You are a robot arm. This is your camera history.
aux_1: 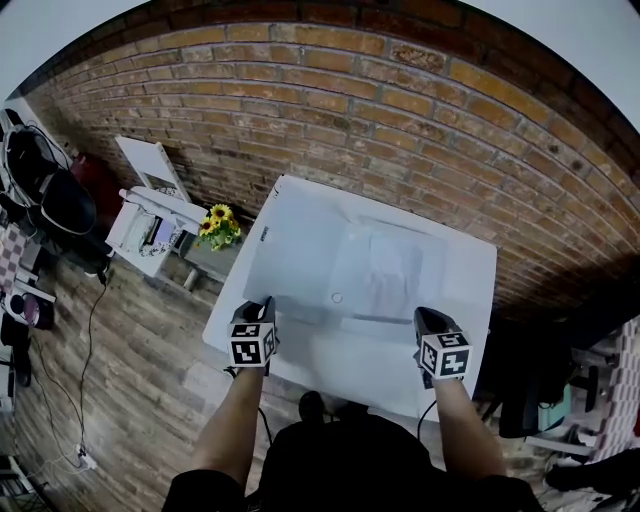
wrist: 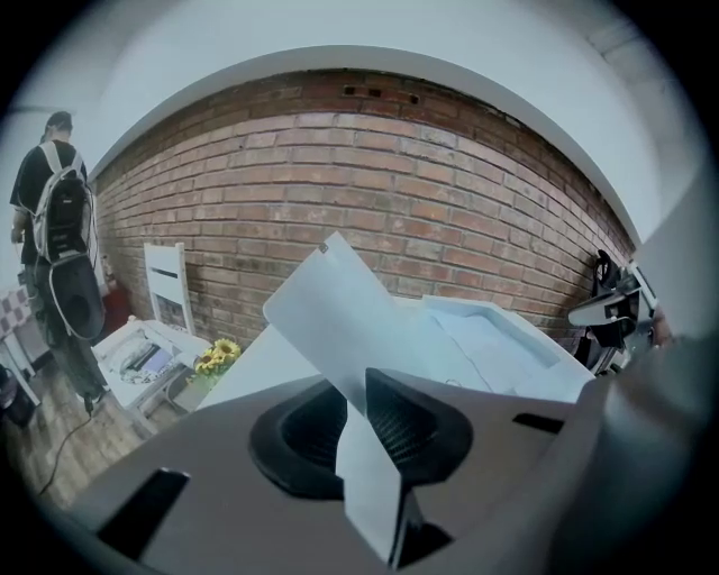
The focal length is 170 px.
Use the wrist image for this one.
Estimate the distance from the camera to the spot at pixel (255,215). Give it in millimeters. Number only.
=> 466
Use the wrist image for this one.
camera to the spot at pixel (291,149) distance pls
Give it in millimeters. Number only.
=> 399
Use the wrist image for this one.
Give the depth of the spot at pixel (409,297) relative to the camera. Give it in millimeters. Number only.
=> 532
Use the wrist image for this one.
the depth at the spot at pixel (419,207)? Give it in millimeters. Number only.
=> 441
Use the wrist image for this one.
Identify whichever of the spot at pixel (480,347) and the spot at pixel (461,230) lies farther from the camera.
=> spot at pixel (461,230)
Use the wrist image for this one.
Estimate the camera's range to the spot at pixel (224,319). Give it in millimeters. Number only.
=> 607
